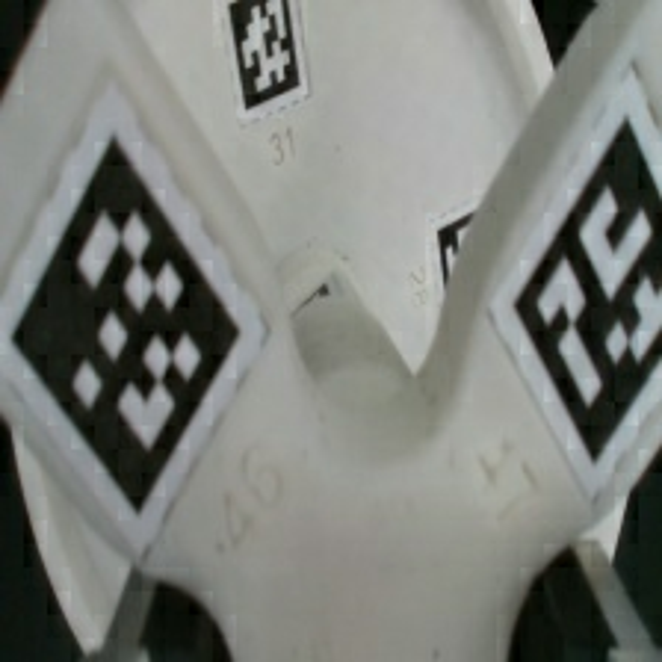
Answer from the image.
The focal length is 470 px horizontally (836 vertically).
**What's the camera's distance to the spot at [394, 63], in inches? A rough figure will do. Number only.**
7

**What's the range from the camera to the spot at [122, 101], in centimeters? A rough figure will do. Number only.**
5

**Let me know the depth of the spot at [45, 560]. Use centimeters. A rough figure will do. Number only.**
17

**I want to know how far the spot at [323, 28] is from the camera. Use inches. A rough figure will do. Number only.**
7

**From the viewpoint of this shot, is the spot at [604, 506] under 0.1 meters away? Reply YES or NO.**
YES

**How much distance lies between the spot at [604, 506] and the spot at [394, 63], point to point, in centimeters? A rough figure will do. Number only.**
13

